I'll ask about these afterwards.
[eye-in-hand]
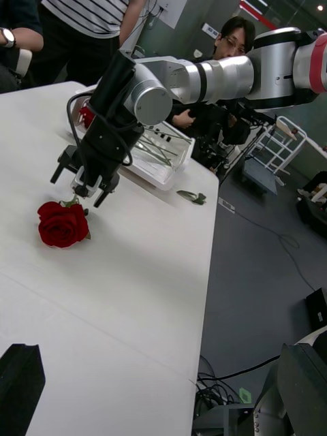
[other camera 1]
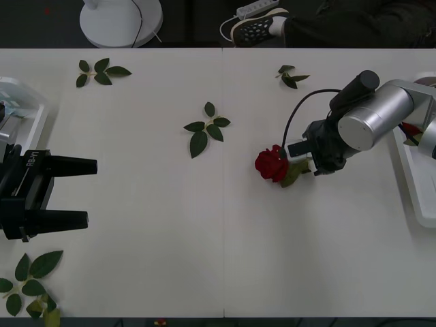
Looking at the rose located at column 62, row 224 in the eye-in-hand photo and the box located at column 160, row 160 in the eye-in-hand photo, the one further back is the box.
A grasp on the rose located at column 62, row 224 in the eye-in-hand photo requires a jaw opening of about 8cm.
